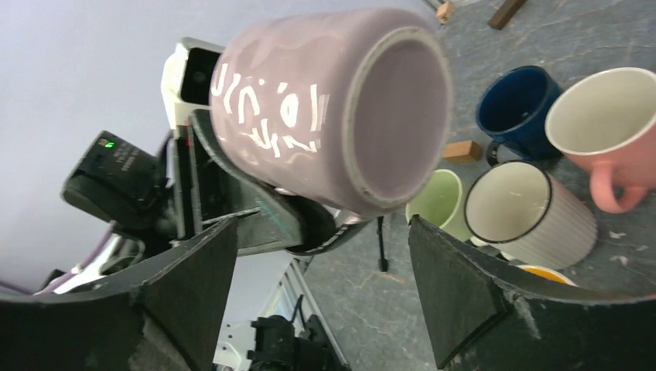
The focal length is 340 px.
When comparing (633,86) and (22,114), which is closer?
(633,86)

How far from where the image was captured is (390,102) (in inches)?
4.79

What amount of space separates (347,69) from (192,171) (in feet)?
0.496

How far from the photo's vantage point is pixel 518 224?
359 mm

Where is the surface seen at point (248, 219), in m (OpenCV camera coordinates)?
(-0.046, 0.020, 0.200)

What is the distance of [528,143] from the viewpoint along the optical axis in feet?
1.245

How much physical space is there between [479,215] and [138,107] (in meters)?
0.633

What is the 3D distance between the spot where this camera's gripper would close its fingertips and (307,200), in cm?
3.1

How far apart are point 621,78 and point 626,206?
108 millimetres

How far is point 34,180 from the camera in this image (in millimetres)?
624

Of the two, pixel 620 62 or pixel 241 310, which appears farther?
pixel 241 310

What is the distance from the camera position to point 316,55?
0.112 metres

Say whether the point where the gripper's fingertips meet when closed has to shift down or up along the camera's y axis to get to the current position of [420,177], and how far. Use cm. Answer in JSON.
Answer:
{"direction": "up", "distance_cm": 2.1}

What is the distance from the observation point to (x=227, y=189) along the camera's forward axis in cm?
21.8

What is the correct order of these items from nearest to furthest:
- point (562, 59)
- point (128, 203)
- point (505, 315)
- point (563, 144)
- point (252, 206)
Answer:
1. point (505, 315)
2. point (252, 206)
3. point (128, 203)
4. point (563, 144)
5. point (562, 59)

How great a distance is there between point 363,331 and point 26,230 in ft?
2.190

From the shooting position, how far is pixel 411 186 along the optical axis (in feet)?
0.454

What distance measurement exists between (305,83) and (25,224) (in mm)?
786

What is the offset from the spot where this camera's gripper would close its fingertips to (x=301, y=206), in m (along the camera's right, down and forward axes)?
(-0.012, -0.006, 0.030)

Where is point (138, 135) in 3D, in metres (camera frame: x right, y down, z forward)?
(-0.375, -0.102, 0.661)

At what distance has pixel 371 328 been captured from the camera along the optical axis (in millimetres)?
537

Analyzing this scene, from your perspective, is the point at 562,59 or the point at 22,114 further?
the point at 22,114

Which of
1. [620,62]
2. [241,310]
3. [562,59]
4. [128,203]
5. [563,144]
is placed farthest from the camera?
[241,310]

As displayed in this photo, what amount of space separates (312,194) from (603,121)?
316 millimetres

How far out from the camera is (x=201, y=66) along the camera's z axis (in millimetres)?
235

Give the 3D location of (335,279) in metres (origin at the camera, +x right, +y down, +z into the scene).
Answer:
(0.018, 0.189, 0.680)

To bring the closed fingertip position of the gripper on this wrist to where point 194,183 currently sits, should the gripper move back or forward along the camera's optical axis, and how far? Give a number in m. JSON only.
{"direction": "forward", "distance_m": 0.065}
